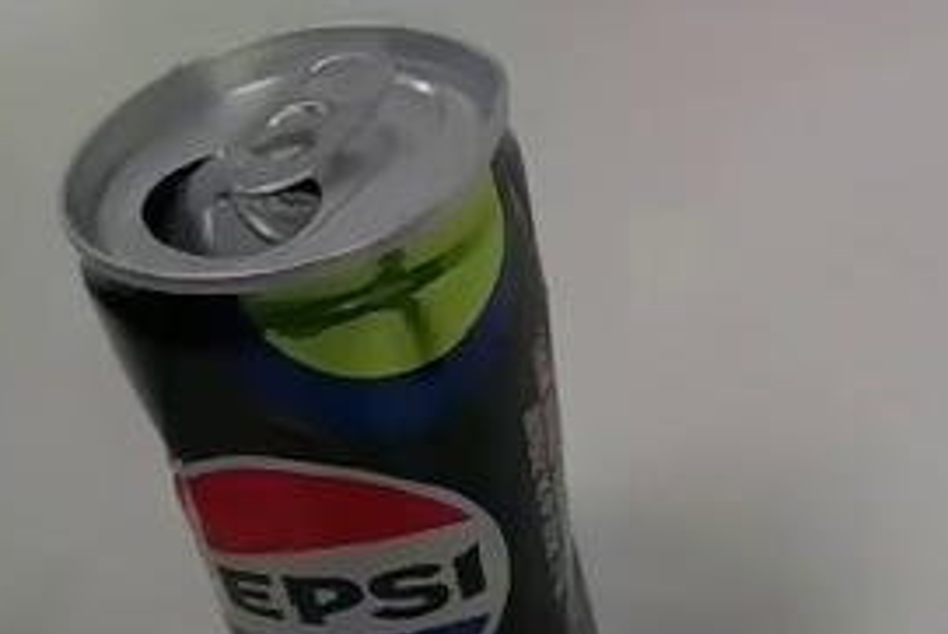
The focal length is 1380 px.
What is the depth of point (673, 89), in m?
0.34
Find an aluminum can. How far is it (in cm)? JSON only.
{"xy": [341, 422], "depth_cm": 14.8}
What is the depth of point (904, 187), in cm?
29.1
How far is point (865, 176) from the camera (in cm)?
29.6
